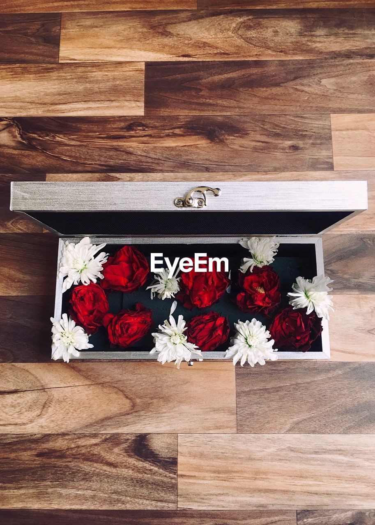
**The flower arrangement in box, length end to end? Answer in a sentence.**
At its longest, the flower arrangement in box measures roughly 328 millimeters.

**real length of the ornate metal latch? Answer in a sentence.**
The object referred to as the ornate metal latch is roughly 46 millimeters long.

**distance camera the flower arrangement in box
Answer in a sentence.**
The distance from the camera to the flower arrangement in box is 590 millimeters.

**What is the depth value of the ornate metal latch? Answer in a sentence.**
The distance from the camera to the ornate metal latch comes out to 473 millimeters.

